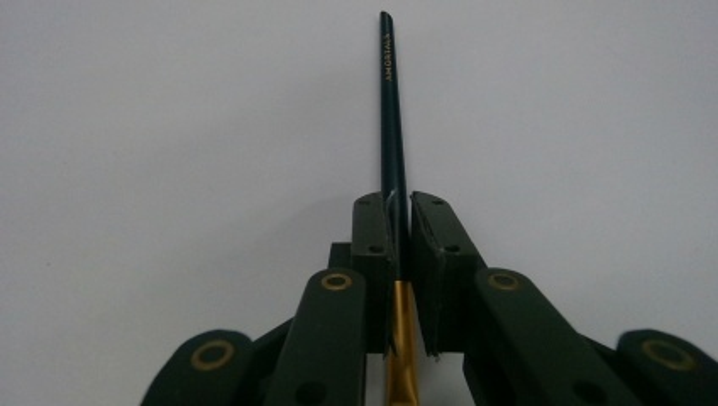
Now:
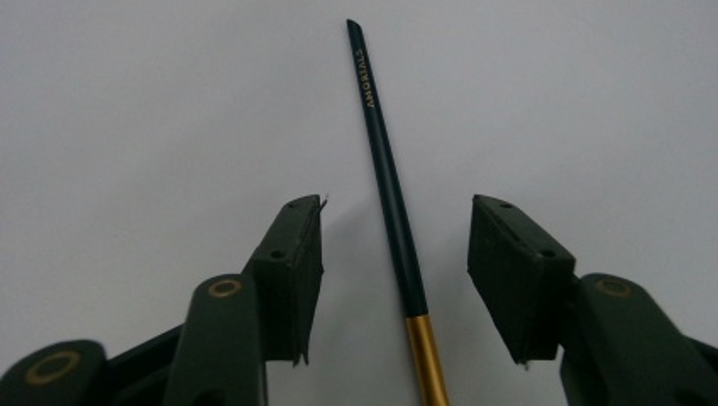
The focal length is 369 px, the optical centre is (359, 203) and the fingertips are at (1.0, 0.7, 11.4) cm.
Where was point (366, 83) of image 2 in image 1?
[388, 61]
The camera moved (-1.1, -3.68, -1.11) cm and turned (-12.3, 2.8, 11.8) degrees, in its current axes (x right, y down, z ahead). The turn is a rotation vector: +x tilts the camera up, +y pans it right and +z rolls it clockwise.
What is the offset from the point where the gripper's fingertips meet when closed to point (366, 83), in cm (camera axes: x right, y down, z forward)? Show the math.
Same point in image 1: (388, 61)
Lens distortion: small
Corrected for the turn = (388, 61) rotated by (12.3, -2.8, -11.8) degrees = (330, -41)
Shift in y = -41 - 83 = -124 px
Pixels from centre = -41 - 203 = -244 px
Depth = (focal length * move down - pixels from centre * move ahead) / shift = (369 * (-3.68) - (-244) * (-1.11)) / (-124) = (-1357.92 - 270.84) / (-124) = -1628.76 / (-124) = 13.1 cm
Right of the camera = (x - centre x) * depth / focal length = (366 - 359) * 13.1 / 369 = 0.2 cm
Down from the camera = (y - centre y) * depth / focal length = (83 - 203) * 13.1 / 369 = -4.3 cm
From the fingertips = (right, down, depth) - fingertips = (0.2, -4.3, 13.1) - (1.0, 0.7, 11.4) = (-0.8, -5.0, 1.7) cm
Between the fingers? no
